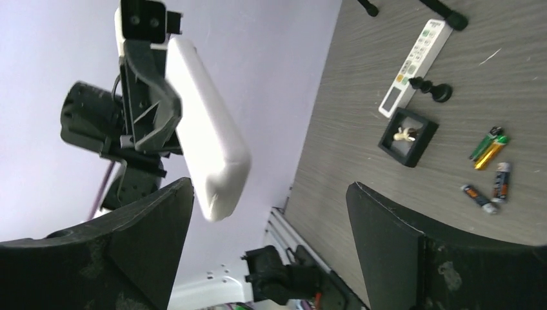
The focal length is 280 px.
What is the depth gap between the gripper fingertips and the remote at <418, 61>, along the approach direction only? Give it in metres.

0.283

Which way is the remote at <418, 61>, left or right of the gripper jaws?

right

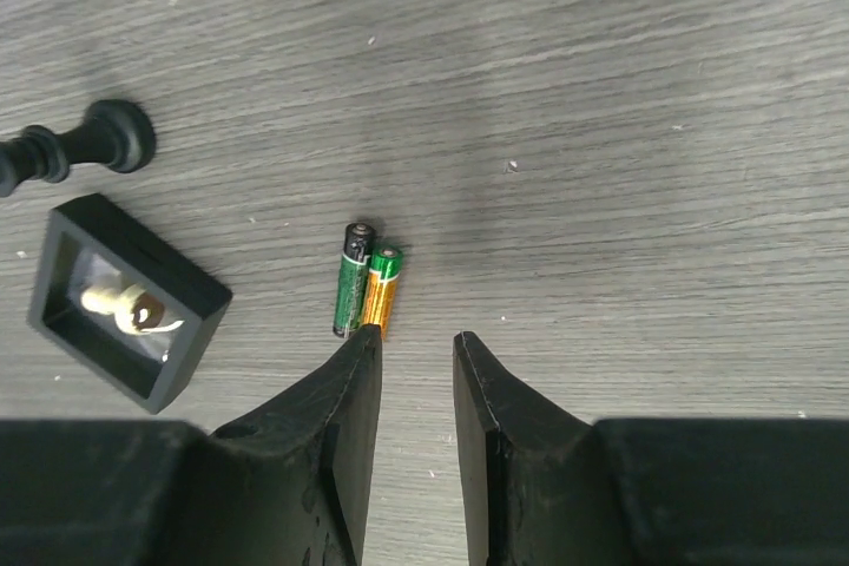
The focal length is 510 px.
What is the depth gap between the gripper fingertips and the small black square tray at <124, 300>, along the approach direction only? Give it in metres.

0.041

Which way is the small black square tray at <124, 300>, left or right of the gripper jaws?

left

